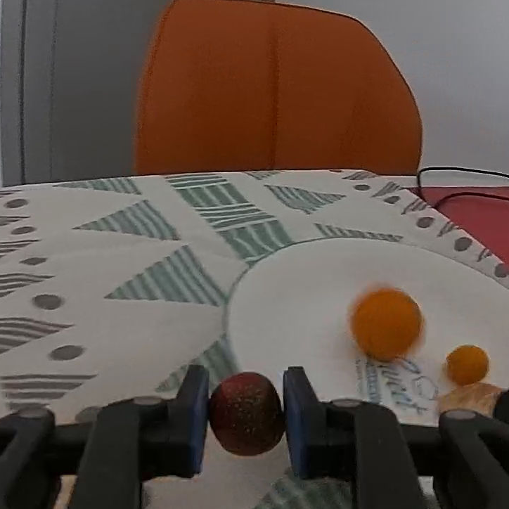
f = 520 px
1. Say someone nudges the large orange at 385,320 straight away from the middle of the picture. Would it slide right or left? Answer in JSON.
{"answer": "right"}
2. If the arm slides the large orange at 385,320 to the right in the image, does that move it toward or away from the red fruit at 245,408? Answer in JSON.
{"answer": "away from"}
